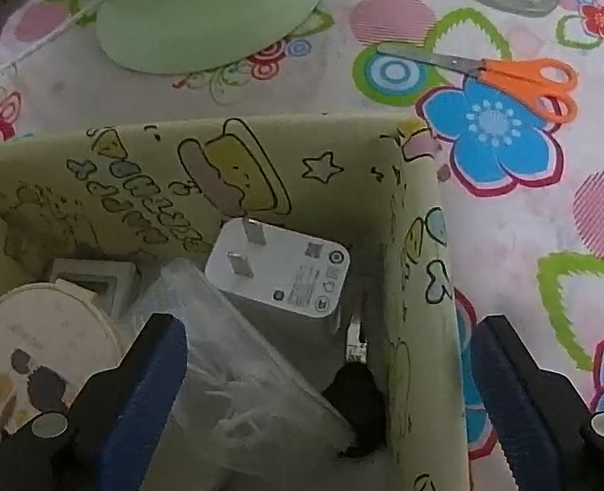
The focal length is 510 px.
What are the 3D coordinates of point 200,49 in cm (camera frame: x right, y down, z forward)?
(-6.6, -12.4, 30.3)

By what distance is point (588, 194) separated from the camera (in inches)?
9.28

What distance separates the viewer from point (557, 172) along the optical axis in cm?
24.4

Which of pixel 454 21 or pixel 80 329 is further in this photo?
pixel 454 21

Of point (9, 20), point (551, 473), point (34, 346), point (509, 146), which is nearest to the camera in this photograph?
point (551, 473)

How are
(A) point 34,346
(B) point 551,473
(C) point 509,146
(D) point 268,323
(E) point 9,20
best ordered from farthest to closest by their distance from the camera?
(E) point 9,20 → (C) point 509,146 → (D) point 268,323 → (A) point 34,346 → (B) point 551,473

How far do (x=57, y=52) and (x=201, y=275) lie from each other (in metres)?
0.294

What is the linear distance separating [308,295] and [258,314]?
22 mm

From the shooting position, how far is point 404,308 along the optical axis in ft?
0.462

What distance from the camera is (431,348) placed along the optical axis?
0.121 m

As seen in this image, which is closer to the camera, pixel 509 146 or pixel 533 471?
pixel 533 471

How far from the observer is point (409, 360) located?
5.17 inches

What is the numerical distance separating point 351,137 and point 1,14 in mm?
413

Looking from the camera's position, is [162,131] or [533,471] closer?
[533,471]

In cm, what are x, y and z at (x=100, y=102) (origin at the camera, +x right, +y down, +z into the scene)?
(-13.4, -9.1, 30.4)

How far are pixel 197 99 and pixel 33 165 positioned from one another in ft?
0.464

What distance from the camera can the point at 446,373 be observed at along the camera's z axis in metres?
0.116

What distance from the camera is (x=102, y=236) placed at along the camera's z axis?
0.208m

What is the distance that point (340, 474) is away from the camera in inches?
7.45

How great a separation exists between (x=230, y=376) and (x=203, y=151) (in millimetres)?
73

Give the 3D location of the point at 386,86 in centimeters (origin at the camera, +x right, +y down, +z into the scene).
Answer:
(4.9, -9.2, 28.1)

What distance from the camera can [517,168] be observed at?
248 mm

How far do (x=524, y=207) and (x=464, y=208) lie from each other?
0.106 feet
